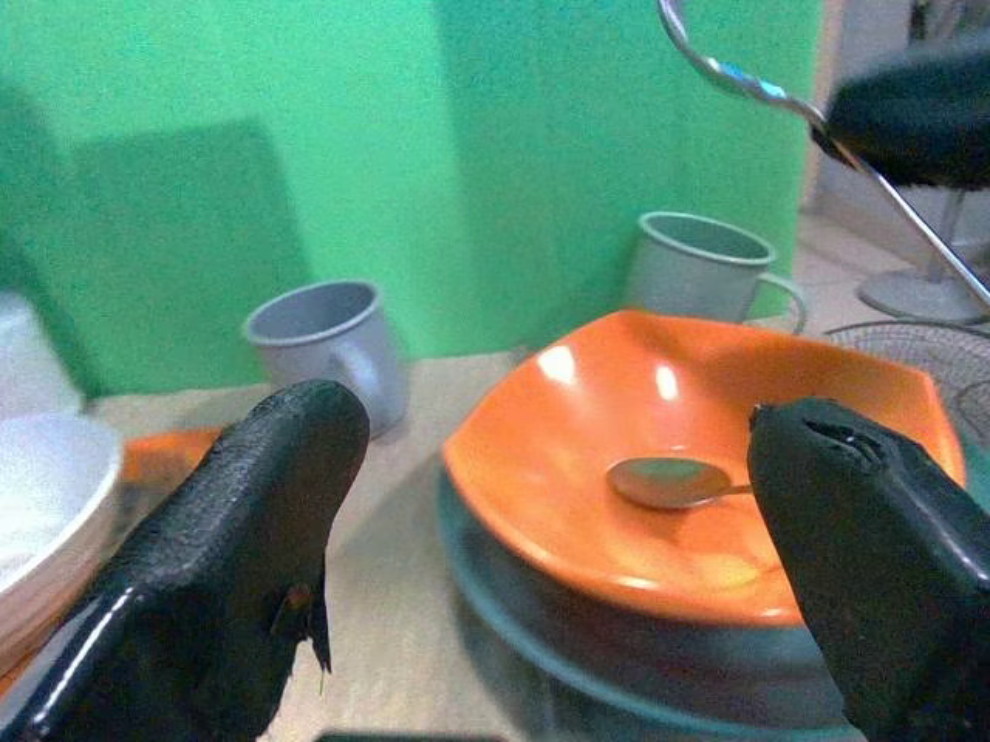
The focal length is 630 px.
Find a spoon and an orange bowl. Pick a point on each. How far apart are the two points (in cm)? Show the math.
Spoon: at (655, 483), depth ~ 30.7 cm
Orange bowl: at (638, 382), depth ~ 33.5 cm
Difference in the image plane ~ 4.9 cm
Depth difference = 33.5 - 30.7 = 2.8 cm
Total distance = sqrt(difference in the image plane**2 + depth difference**2) = sqrt(4.9**2 + 2.8**2) = 5.6 cm
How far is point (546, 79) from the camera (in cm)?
37.2
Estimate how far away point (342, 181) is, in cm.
39.8
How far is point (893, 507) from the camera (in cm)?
6.7
